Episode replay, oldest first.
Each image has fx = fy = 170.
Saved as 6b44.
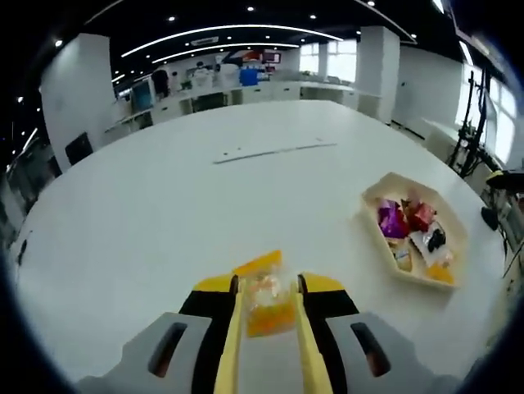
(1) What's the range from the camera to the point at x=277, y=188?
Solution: around 27.2 cm
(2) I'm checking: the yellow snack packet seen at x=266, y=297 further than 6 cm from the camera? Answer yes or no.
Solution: yes
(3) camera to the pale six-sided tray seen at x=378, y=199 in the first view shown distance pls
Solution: around 22.5 cm
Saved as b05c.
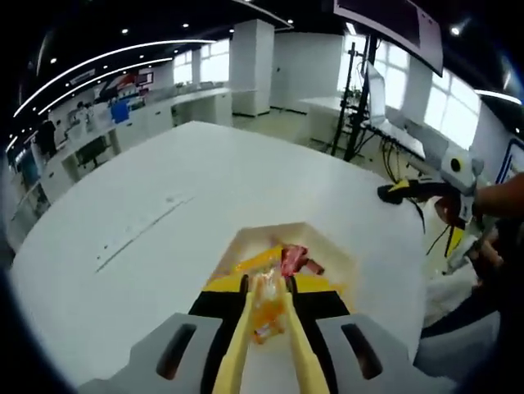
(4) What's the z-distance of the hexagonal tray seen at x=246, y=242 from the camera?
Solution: around 28.2 cm
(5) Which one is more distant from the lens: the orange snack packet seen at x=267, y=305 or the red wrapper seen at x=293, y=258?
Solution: the red wrapper
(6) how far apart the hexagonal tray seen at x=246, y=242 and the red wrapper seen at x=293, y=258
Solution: around 8.4 cm
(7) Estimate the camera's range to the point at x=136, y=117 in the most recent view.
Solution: around 141.8 cm
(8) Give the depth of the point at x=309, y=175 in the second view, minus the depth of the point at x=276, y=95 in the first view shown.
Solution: -149.5 cm
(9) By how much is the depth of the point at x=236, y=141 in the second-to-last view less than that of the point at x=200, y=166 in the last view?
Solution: 7.7 cm
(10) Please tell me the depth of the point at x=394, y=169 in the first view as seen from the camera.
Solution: around 31.7 cm
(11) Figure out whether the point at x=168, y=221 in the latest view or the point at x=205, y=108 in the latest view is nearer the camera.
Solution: the point at x=168, y=221 in the latest view
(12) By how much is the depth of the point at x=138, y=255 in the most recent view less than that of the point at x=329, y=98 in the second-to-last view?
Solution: 225.1 cm
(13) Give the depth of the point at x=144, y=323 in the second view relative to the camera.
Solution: around 16.1 cm
